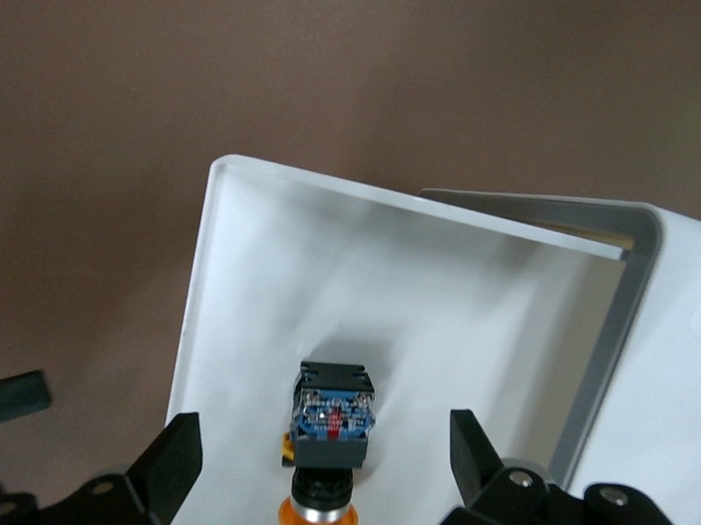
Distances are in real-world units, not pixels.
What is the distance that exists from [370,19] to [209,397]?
0.341 m

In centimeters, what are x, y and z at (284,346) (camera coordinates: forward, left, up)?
(21.0, 3.4, -4.1)

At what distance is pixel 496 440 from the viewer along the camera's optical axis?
0.221 metres

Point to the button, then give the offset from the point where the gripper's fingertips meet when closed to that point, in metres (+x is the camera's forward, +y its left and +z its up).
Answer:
(329, 433), offset (0.033, 0.000, -0.019)

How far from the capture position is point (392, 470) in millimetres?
235

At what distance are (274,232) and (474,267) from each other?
0.097 meters

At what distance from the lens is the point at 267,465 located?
0.742 ft

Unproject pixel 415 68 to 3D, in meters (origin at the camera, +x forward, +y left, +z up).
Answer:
(0.390, -0.058, 0.182)

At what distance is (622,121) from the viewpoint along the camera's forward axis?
1.420ft

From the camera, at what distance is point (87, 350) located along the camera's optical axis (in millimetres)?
402

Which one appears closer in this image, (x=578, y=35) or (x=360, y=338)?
(x=360, y=338)

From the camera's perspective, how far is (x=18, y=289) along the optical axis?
0.380 meters

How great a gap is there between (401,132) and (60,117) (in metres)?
0.297

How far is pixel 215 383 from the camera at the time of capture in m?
0.207

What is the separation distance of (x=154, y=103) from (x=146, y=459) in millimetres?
335

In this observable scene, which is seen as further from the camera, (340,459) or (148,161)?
(148,161)

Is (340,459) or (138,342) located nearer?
(340,459)

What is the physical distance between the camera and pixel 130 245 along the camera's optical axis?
387mm
